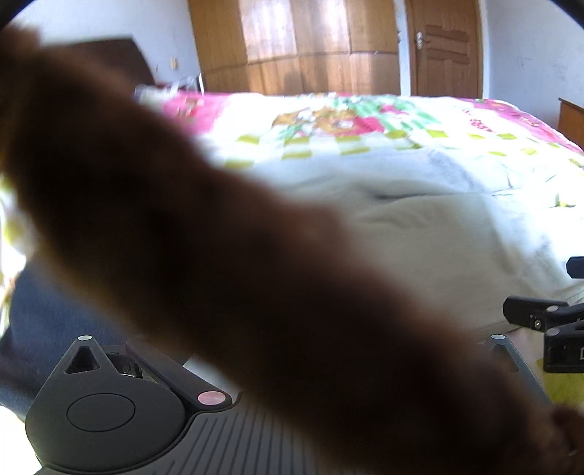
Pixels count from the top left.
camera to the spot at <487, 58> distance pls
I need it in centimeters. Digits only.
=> 178.7
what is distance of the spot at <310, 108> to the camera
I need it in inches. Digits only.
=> 31.0
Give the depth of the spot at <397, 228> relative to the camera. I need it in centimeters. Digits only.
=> 26.8
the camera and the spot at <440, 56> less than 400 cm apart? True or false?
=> true
